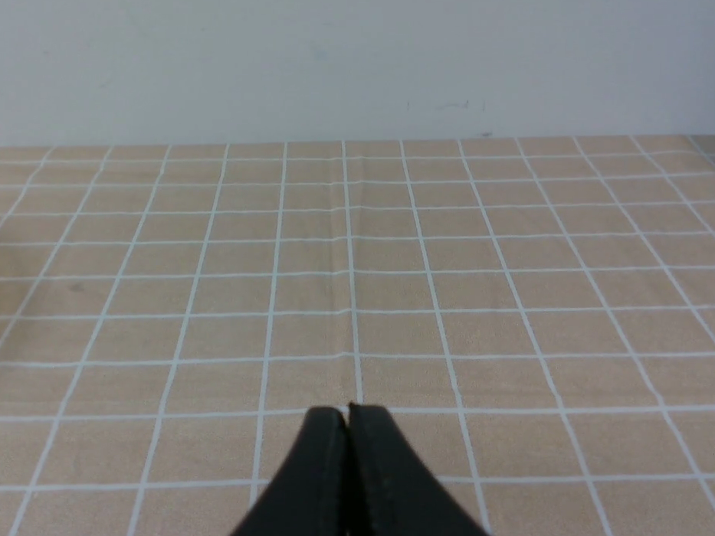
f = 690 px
**Question:** depth check: pixel (297, 332) beyond pixel (500, 61)?
**Answer:** no

**Question:** Report the depth value at pixel (459, 491).
**Answer:** 33.7 centimeters

**Question:** Between pixel (662, 174) and pixel (489, 239), which is further from where the shot was taken?
**Answer:** pixel (662, 174)

**Question:** Does pixel (411, 339) or pixel (355, 207) sit farther from the camera?
**Answer:** pixel (355, 207)

